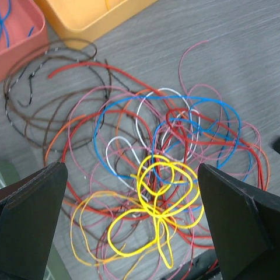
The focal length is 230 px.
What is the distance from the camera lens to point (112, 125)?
0.295m

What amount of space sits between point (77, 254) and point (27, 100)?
19.7cm

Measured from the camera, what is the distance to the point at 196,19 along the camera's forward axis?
0.332 meters

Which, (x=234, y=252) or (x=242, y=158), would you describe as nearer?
(x=234, y=252)

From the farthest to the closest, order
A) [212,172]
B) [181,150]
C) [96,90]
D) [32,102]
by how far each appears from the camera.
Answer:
[181,150] → [96,90] → [32,102] → [212,172]

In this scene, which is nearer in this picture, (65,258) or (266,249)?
(266,249)

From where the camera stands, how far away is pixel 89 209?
0.917 feet

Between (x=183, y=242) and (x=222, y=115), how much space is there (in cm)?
19.3

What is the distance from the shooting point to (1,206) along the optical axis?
77 mm

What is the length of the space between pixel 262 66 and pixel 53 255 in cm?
39.9

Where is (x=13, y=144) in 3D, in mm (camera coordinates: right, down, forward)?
(-148, 6, 263)

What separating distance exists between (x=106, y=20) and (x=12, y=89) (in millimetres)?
134

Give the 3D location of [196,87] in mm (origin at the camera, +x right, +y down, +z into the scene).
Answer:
(82, -76, 331)

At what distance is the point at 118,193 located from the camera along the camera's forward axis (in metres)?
0.296

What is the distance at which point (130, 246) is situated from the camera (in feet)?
0.986

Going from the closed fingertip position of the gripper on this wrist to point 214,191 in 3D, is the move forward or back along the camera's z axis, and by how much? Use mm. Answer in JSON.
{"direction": "back", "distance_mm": 29}

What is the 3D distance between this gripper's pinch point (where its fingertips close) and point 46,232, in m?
0.061

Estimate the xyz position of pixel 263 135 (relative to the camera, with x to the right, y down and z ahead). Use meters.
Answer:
(0.196, -0.008, 0.363)

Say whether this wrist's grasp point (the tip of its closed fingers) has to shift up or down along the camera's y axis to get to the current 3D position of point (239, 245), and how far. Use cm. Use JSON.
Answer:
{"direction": "down", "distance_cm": 2.4}

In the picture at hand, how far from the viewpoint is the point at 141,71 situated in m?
0.308

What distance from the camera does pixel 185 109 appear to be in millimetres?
313

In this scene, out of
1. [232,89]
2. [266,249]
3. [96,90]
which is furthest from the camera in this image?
[232,89]

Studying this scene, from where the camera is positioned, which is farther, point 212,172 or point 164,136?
point 164,136

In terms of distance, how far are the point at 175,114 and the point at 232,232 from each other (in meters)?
0.233

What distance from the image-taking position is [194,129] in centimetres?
32.7

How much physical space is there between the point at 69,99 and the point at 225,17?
0.263 metres

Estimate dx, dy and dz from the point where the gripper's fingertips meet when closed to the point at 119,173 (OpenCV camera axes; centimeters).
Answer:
(-2.1, 2.4, 14.8)
